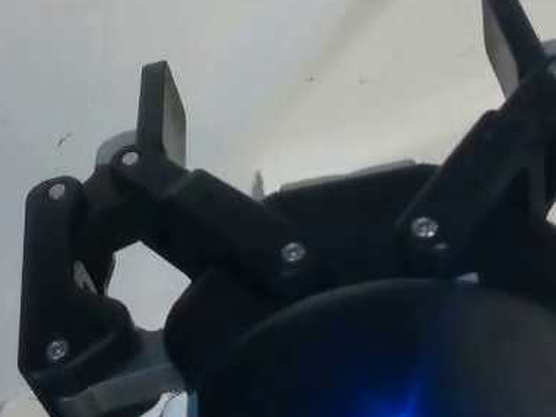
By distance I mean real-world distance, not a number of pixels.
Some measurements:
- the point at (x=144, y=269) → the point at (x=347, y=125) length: 21.2 cm
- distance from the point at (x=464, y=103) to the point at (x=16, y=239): 36.6 cm
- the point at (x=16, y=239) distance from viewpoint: 70.8 cm
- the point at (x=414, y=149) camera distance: 70.0 cm
